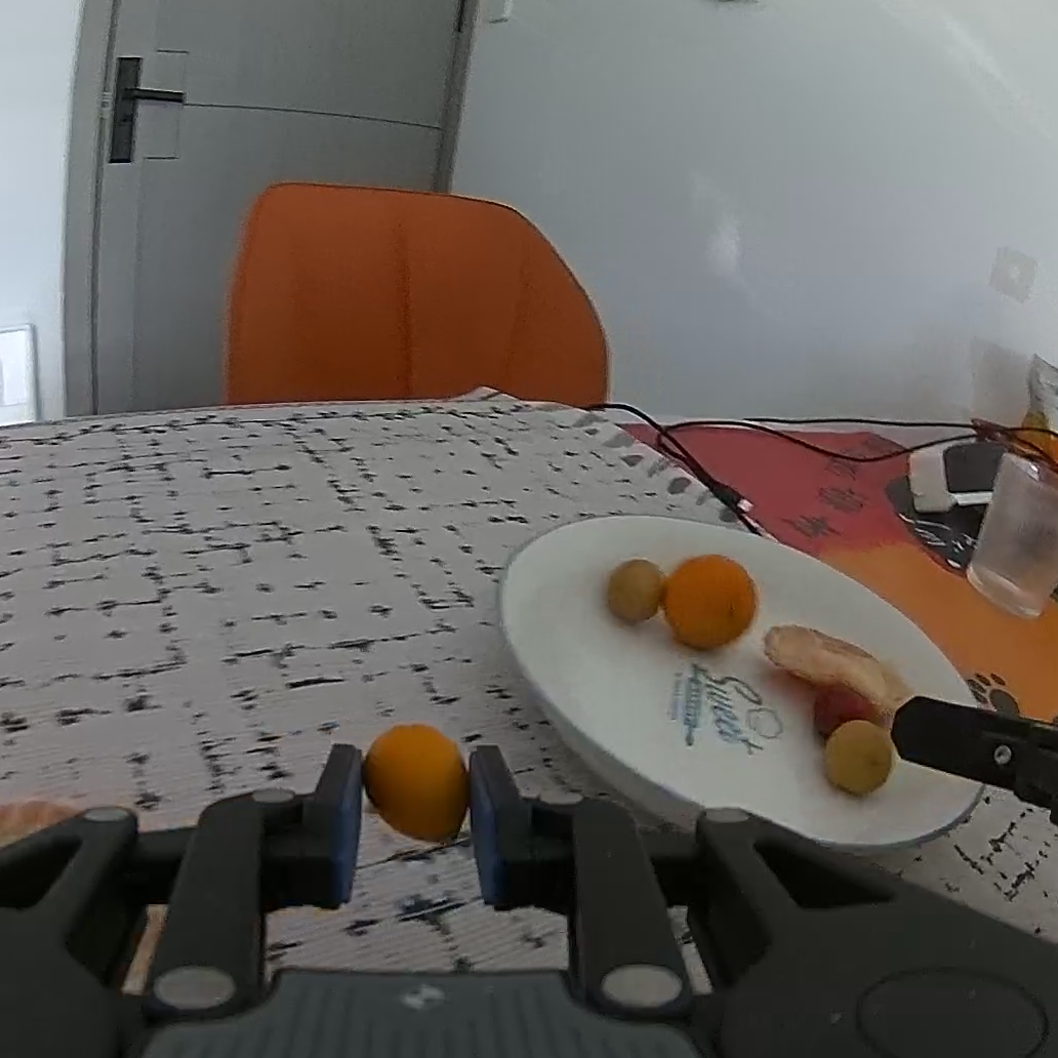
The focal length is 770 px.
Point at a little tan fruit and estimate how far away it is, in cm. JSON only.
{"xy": [636, 588], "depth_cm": 31.8}
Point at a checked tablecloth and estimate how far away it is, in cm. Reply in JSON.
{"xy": [18, 576], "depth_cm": 30.1}
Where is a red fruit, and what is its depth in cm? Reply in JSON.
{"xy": [844, 709], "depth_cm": 26.5}
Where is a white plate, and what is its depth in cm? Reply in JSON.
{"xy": [562, 638], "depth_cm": 29.3}
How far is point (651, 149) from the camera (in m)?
1.086
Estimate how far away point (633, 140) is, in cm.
112.0
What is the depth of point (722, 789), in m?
0.249
